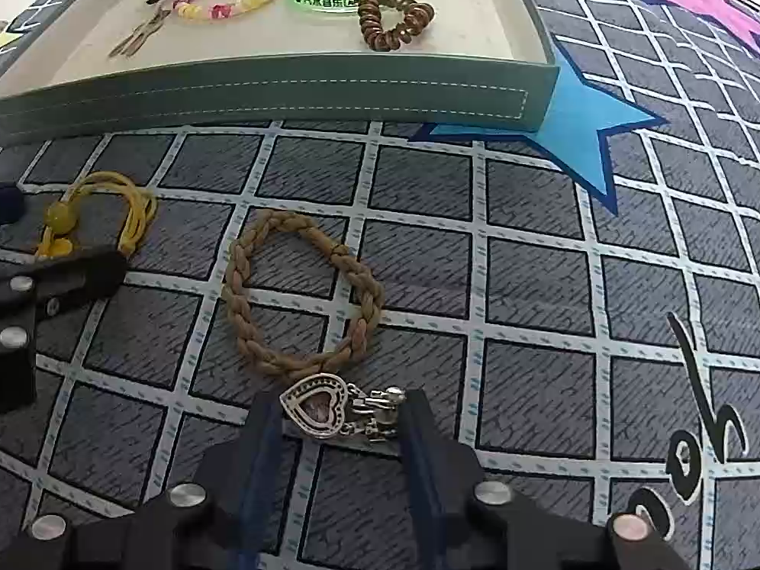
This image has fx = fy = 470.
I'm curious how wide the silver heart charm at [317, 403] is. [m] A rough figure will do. Just about 0.02 meters.
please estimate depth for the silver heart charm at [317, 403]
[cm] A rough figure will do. Its depth is about 13 centimeters.
